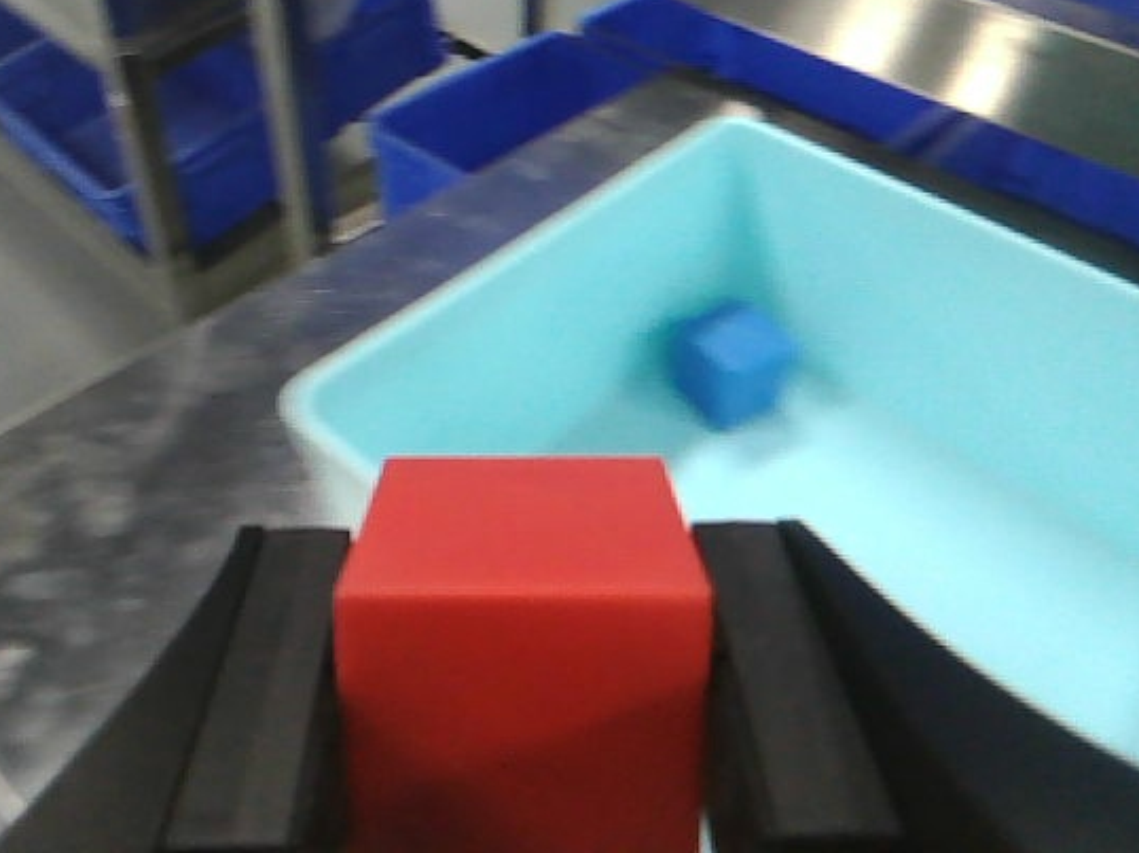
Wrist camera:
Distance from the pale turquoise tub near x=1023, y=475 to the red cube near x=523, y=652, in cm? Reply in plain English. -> The actual distance between the red cube near x=523, y=652 and the pale turquoise tub near x=1023, y=475 is close to 37.2 cm.
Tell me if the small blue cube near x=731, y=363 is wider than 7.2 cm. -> No
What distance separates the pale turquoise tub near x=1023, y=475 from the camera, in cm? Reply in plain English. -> The pale turquoise tub near x=1023, y=475 has a depth from the camera of 40.7 cm.
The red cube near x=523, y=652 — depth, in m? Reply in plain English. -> The z-distance from the camera to the red cube near x=523, y=652 is 0.092 m.
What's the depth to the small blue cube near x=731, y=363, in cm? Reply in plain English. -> The camera is separated from the small blue cube near x=731, y=363 by 41.6 cm.
